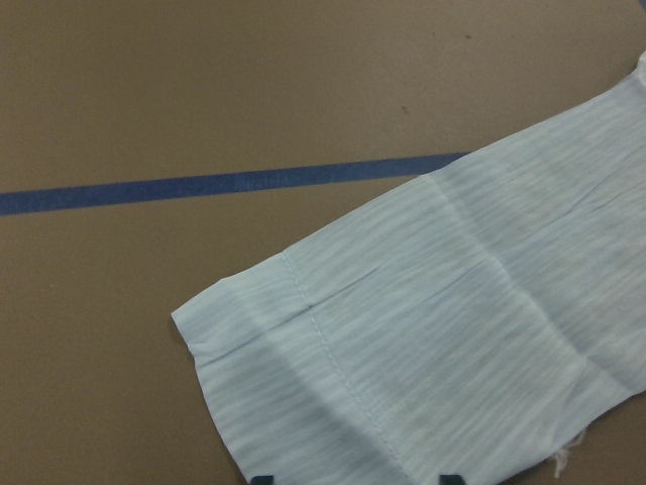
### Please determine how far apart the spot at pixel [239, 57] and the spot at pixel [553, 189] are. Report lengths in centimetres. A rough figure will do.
17 centimetres

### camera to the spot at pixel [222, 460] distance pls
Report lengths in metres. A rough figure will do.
0.16 metres

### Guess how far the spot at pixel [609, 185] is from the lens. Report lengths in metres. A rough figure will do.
0.24 metres

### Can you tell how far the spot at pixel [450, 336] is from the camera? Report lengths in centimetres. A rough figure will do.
19 centimetres

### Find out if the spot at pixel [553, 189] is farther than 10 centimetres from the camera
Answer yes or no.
Yes

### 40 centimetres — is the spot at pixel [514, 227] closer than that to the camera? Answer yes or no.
Yes

